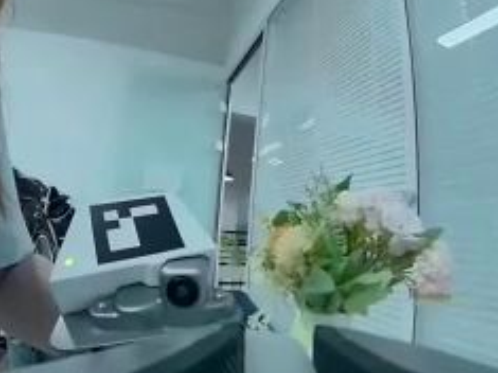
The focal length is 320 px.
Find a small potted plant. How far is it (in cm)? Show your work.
Position in the image: (338, 251)
Opposite edges: (268, 283), (419, 222)
Span in pixels = √((419 - 268)² + (283 - 222)²) = 163 px
True span ≈ 17.4 cm
Depth = focal length × true span / span in pixels = 320 × 17.4 / 163 = 34.2 cm
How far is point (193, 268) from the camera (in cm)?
16.2
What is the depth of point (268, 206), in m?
1.53
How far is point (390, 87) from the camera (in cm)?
83.3
